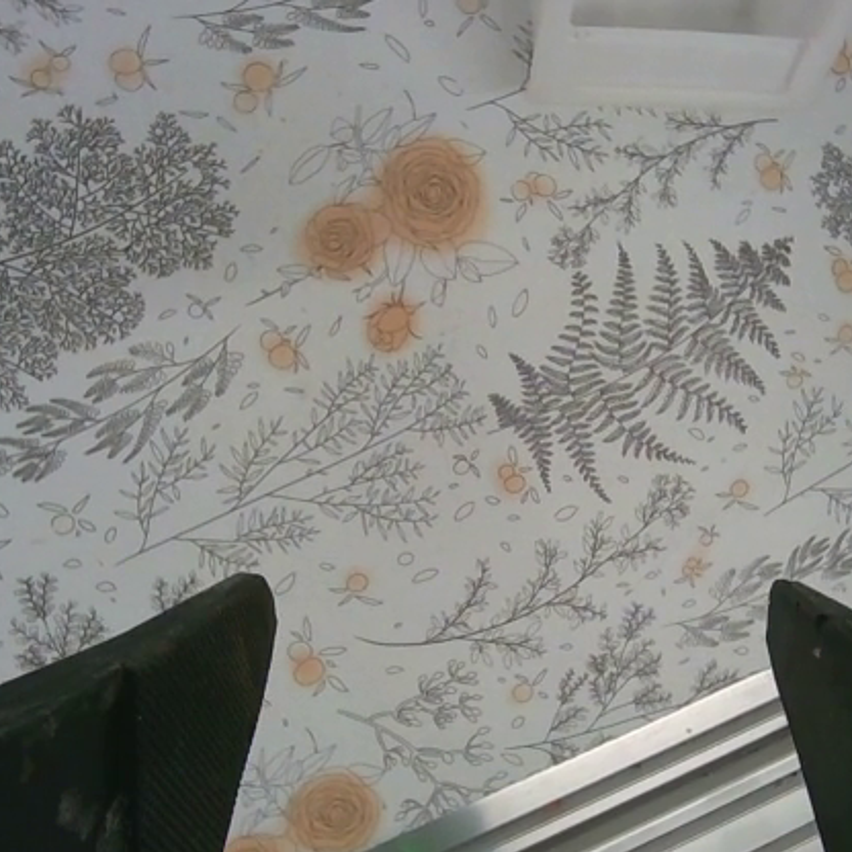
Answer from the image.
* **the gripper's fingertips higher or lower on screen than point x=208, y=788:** higher
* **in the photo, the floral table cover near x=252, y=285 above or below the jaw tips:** above
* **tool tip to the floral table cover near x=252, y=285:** 22.1 cm
